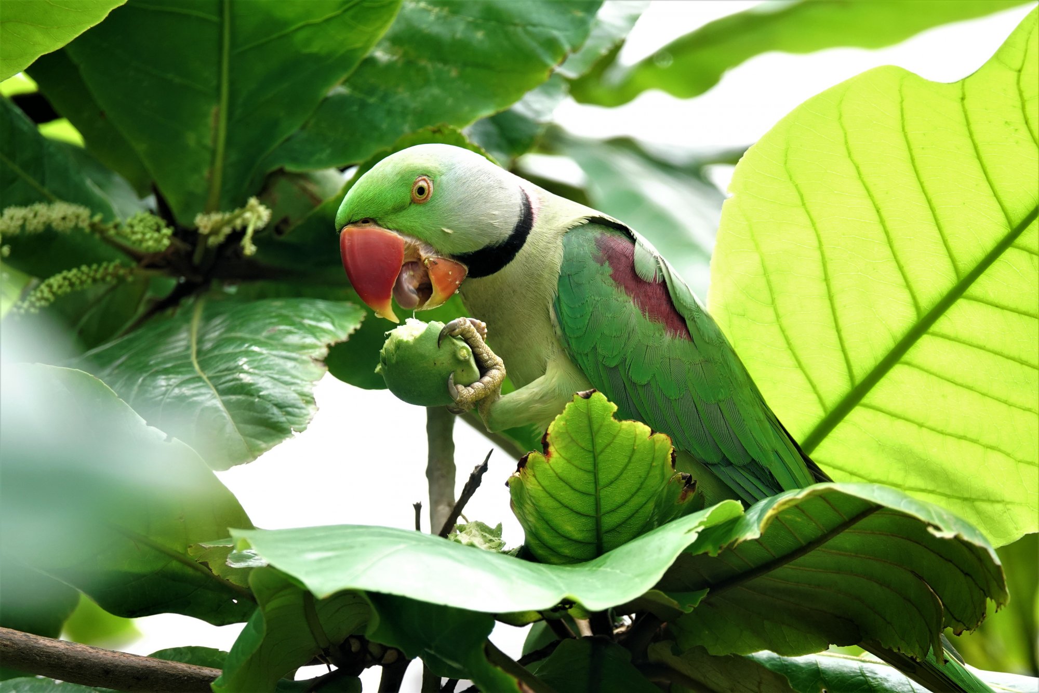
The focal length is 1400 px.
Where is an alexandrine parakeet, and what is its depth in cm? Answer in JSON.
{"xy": [564, 310], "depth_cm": 56.4}
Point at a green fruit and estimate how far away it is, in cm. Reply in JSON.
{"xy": [425, 363], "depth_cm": 48.4}
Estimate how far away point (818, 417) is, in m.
0.565
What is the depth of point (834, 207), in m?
0.537
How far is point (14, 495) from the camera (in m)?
0.478
